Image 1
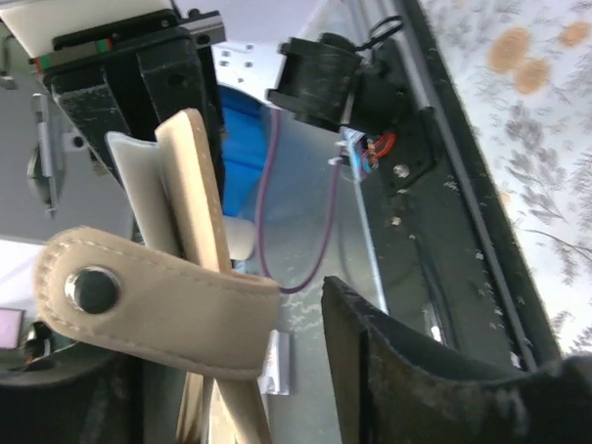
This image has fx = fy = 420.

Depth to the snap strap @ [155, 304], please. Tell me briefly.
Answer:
Depth: 7.8 centimetres.
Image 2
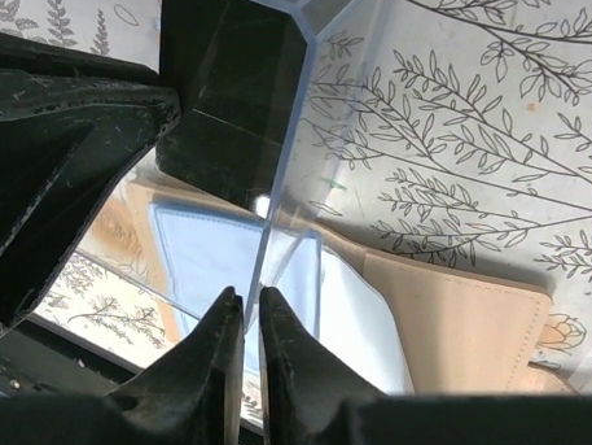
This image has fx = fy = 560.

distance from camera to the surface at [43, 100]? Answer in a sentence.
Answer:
It's about 11.3 centimetres away.
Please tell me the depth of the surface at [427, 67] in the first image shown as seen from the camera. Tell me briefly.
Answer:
47.6 centimetres from the camera.
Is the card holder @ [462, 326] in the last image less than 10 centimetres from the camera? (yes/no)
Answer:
No
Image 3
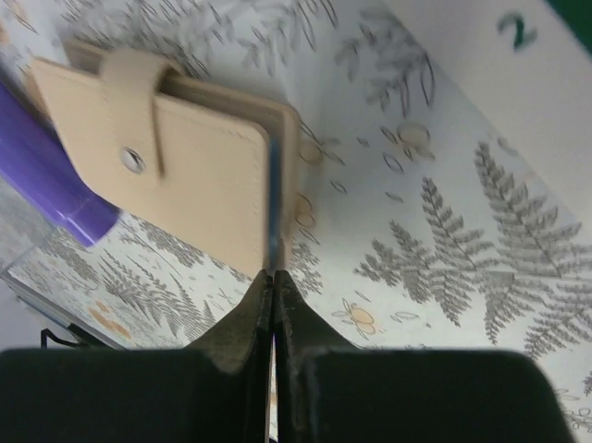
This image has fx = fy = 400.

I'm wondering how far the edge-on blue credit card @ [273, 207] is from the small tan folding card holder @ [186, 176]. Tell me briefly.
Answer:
Around 3.2 centimetres, point to point.
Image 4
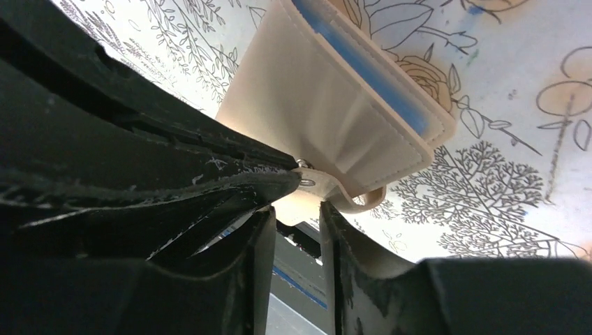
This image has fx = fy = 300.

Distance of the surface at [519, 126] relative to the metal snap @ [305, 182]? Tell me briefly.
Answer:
7.9 centimetres or so.
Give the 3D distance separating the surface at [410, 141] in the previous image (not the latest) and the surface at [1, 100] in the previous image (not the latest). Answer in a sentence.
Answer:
My estimate is 19.6 centimetres.
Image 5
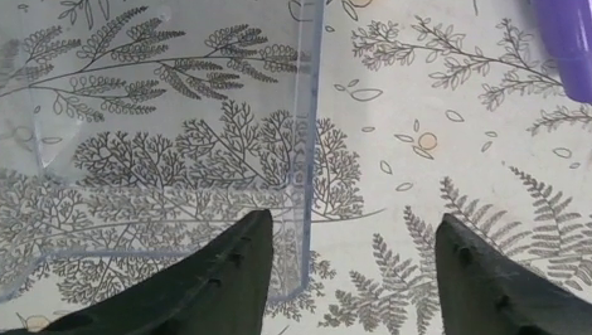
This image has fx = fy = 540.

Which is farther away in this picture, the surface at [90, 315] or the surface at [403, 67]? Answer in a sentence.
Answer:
The surface at [403, 67], it's more distant.
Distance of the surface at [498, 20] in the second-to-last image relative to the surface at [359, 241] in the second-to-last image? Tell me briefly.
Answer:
About 7.3 centimetres apart.
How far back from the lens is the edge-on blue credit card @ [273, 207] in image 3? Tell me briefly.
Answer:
13.2 centimetres.
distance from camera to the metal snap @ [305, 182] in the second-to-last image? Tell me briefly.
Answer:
13.1 centimetres.
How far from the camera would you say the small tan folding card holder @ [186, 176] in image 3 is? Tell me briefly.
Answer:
13.5 centimetres, roughly.
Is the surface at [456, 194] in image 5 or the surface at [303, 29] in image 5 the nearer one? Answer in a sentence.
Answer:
The surface at [303, 29] in image 5 is closer.
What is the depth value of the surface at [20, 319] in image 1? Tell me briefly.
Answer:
Approximately 292.0 centimetres.
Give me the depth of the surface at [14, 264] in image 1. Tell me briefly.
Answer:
Maybe 274.5 centimetres.
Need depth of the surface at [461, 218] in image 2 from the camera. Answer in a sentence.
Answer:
The depth is 17.7 centimetres.
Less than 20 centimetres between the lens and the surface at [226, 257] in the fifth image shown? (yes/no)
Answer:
Yes
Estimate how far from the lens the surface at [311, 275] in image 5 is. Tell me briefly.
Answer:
Approximately 23.5 centimetres.
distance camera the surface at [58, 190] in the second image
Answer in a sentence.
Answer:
Its depth is about 13.7 centimetres.
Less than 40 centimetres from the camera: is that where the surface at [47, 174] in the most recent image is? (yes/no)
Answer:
Yes
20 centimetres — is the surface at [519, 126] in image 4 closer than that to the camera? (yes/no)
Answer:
Yes
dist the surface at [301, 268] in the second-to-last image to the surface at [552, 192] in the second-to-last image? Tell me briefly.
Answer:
18.1 centimetres or so.
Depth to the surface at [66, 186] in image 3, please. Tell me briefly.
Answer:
20.3 centimetres.
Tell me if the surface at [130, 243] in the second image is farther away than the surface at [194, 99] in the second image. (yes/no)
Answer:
Yes
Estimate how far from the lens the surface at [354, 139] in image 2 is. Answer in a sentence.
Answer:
It's 17.5 centimetres away.
